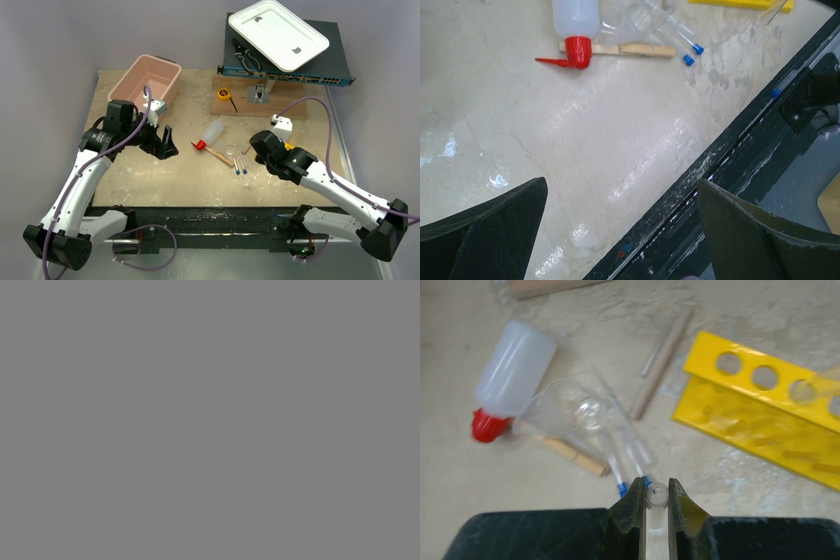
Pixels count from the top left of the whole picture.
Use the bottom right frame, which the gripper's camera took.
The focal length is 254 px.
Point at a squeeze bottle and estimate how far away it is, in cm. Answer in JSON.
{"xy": [514, 368], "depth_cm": 28.8}
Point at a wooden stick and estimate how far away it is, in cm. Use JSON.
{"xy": [571, 454], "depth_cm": 30.2}
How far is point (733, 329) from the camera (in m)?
0.308
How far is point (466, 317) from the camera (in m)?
0.363
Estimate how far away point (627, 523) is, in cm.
7.8
